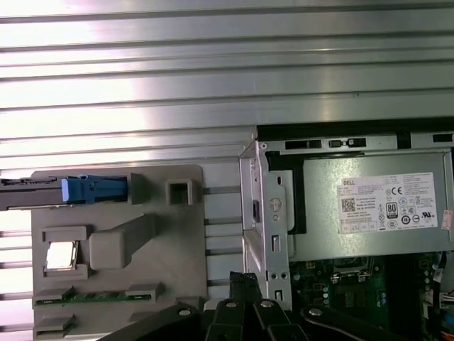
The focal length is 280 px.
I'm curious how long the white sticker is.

7.6cm

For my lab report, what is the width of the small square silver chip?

3.5cm

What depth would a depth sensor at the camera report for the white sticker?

21.2cm

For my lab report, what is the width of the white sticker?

4.2cm

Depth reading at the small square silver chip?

34.0cm

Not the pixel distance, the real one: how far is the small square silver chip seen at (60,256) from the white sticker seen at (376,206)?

35.1cm

